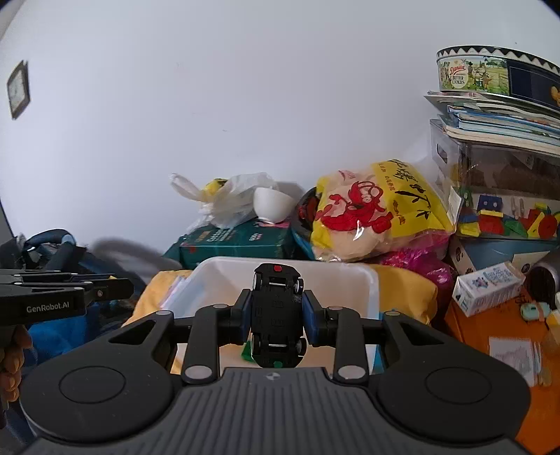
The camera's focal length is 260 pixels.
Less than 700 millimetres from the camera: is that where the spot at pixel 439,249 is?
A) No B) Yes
B)
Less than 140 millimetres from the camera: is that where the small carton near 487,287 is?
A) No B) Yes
A)
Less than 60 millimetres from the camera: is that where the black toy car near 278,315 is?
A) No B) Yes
A)
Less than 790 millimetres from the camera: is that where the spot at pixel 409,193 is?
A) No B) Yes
B)
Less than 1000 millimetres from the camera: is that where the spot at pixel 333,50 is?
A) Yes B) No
A)
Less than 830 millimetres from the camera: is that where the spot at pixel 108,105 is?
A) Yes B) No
A)
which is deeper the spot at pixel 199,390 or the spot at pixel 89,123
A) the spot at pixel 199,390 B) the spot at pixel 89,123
B)
